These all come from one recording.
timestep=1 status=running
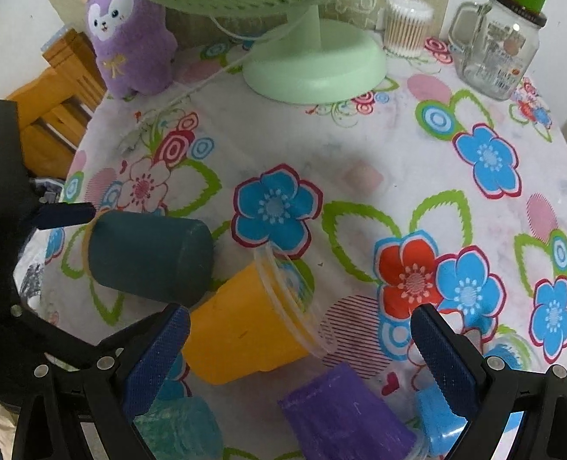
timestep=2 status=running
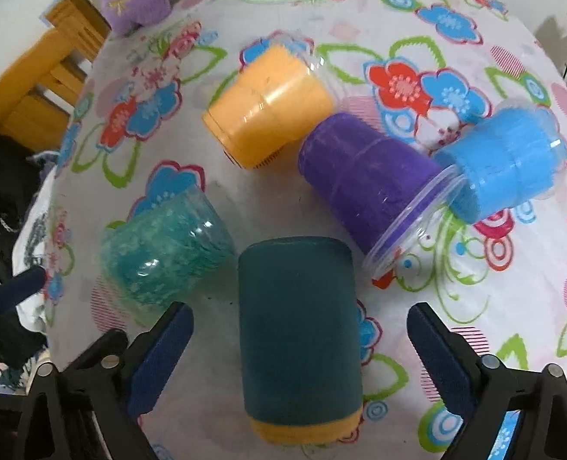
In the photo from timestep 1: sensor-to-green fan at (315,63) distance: 24.4 centimeters
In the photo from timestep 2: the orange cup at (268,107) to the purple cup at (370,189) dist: 7.9 centimeters
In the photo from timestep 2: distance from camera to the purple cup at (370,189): 11.6 centimeters
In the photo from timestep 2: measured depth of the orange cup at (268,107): 14.6 centimeters
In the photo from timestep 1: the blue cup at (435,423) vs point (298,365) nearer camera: the blue cup at (435,423)
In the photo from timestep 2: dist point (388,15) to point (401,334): 32.2 centimeters
